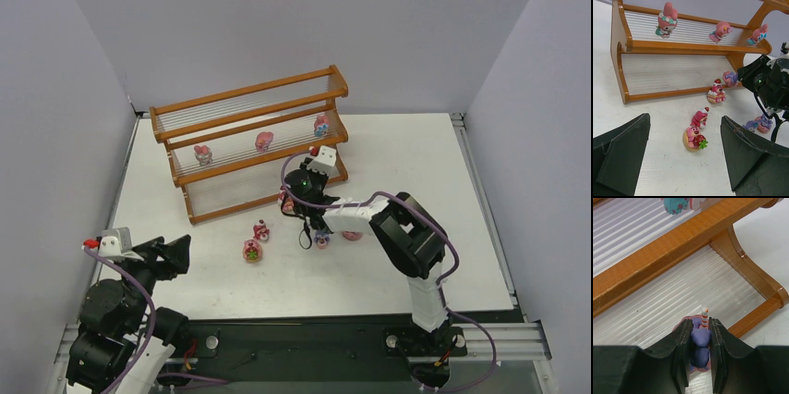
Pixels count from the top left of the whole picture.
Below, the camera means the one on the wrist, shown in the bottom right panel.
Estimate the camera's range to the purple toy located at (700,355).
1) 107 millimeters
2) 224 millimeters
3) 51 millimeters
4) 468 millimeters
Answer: 1
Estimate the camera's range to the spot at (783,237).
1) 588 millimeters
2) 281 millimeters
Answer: 2
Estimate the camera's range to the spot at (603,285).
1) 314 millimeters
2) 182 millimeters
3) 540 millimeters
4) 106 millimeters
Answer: 4
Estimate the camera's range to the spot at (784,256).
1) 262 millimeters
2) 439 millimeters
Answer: 1
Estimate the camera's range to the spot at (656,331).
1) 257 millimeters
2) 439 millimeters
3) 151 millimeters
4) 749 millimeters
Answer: 1
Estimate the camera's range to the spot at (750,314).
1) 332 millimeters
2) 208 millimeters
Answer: 2
